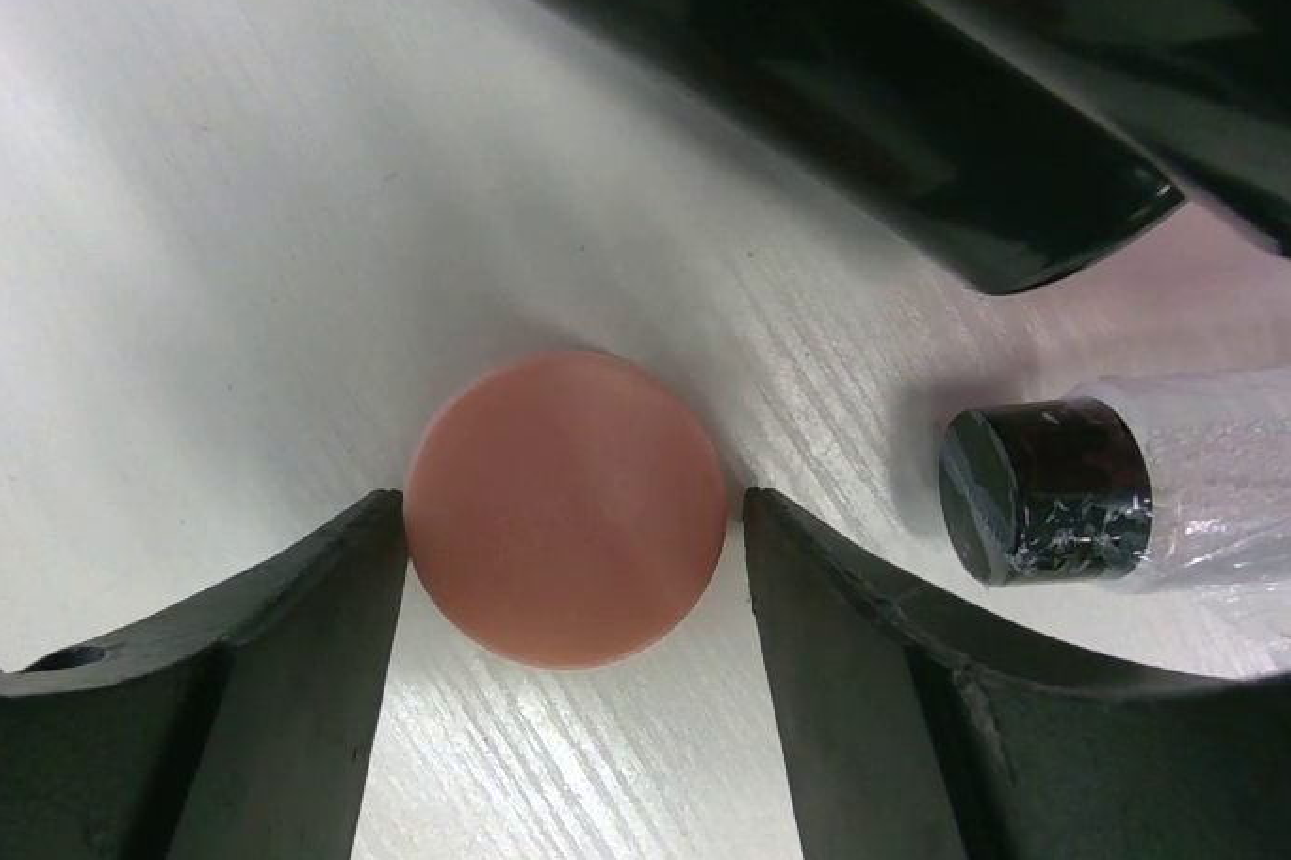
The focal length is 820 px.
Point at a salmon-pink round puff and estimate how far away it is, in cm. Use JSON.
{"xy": [568, 506], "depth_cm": 13.7}
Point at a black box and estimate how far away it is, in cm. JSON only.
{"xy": [841, 91], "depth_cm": 10.0}
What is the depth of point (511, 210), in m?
0.147
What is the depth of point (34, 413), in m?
0.153
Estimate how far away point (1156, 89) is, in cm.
6.4
